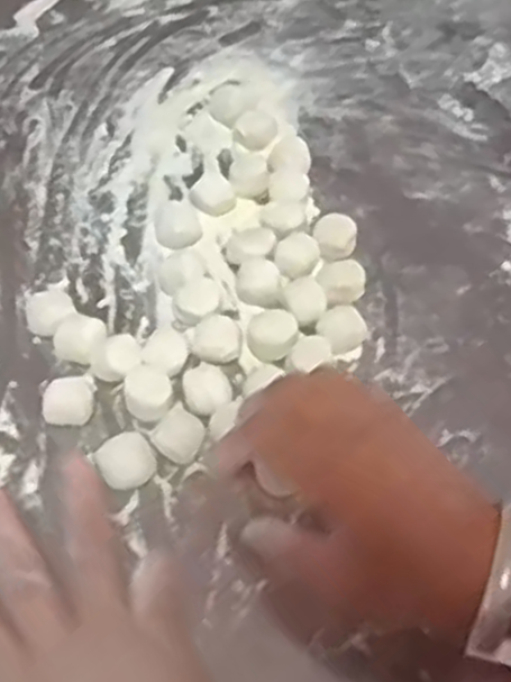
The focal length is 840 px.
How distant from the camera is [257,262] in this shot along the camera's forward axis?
1.626ft

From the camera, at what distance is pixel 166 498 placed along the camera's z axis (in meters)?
0.435

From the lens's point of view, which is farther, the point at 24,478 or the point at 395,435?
the point at 24,478

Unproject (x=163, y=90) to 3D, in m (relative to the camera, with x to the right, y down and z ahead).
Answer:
(-0.068, -0.185, 0.605)

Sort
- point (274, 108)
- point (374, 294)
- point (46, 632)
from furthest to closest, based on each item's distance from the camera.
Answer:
point (274, 108), point (374, 294), point (46, 632)

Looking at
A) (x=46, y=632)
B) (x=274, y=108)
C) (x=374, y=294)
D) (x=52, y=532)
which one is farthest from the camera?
(x=274, y=108)

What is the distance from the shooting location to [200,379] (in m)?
0.447

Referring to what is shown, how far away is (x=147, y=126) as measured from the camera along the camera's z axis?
58.3 centimetres

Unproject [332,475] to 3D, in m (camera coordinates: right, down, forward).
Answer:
(0.030, 0.052, 0.346)

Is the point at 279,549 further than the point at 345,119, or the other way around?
the point at 345,119

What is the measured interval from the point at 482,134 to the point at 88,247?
280 mm

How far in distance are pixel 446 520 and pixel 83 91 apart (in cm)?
41.6

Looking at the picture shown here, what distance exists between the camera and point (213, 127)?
0.580 meters

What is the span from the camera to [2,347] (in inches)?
18.98

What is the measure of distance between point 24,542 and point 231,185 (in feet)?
0.843

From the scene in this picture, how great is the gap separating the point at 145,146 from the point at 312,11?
0.621 feet

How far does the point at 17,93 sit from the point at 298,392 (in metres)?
0.361

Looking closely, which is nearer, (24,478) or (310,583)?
(310,583)

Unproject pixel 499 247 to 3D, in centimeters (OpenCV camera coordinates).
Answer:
(14.7, -5.8, 52.5)

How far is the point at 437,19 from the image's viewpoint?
647 mm

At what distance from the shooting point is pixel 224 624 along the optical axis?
40.1cm

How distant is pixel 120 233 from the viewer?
531 mm

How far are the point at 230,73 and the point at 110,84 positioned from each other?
9.0 centimetres
